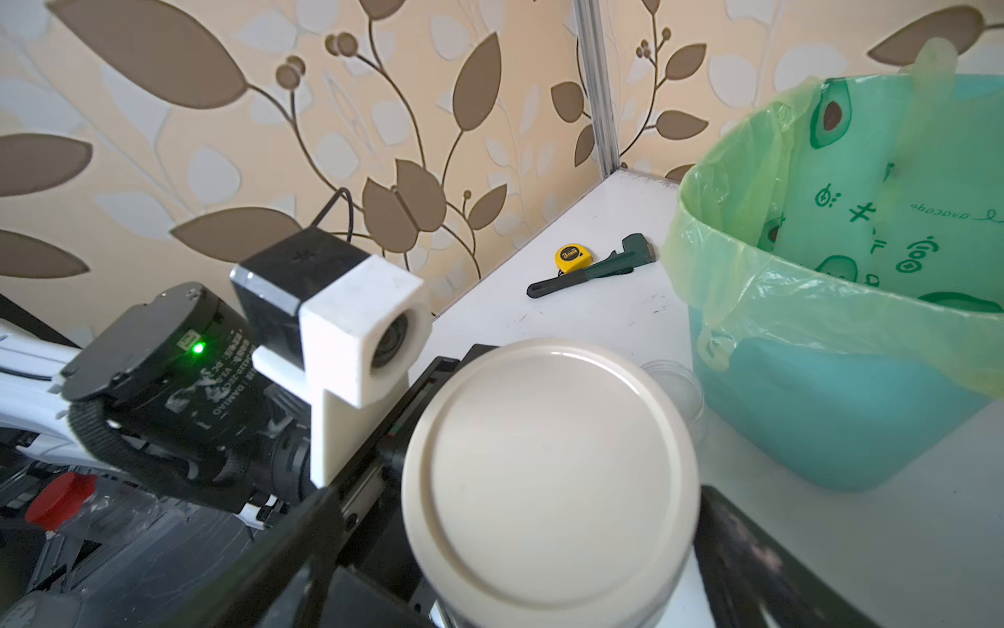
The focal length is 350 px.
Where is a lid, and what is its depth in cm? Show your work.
Pixel: (552, 487)
Edge pixels: (402, 483), (698, 481)
Apparent span = sqrt((698 - 402)^2 + (483 - 481)^2) = 296 px
Actual span ≈ 8.0 cm
Depth = focal length * actual span / apparent span = 350 * 8.0 / 296 = 9.5 cm
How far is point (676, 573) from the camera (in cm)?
8.3
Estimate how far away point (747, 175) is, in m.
0.313
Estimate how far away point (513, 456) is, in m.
0.105
